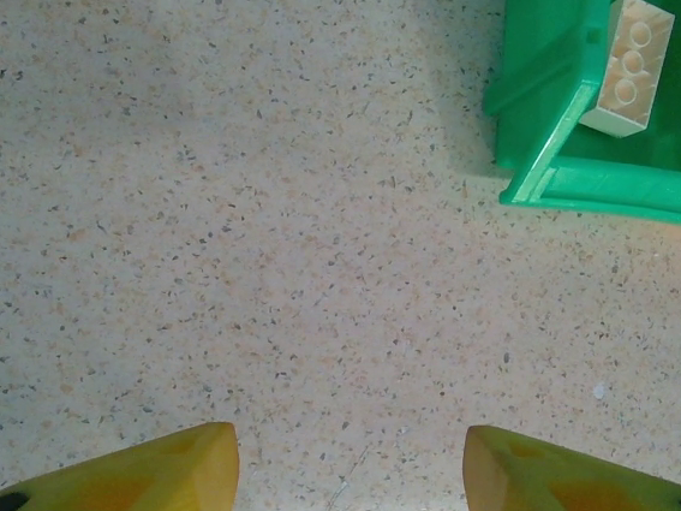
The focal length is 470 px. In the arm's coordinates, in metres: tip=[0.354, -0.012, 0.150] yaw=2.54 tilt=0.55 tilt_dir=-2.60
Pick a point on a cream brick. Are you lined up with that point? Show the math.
Cream brick: pixel (631, 57)
Where the gripper would land: (281, 355)
Gap right in the image ≈ 0.180 m
Gap up in the image ≈ 0.154 m
Image right, in the arm's axes = (cos(yaw), sin(yaw)) = (cos(2.54), sin(2.54)) = (-0.824, 0.566)
Image up, in the arm's axes = (-sin(yaw), cos(yaw)) = (-0.566, -0.824)
Move = gap right · image right + gap up · image up = 0.180 · (-0.824, 0.566) + 0.154 · (-0.566, -0.824) = (-0.235, -0.025) m
Goal = tip + move = (0.354, -0.012) + (-0.235, -0.025) = (0.119, -0.037) m
Length of the move = √((-0.235)² + (-0.025)²) = 0.236 m
Lined up (within 0.02 m)? 0.236 ≥ 0.02, so no
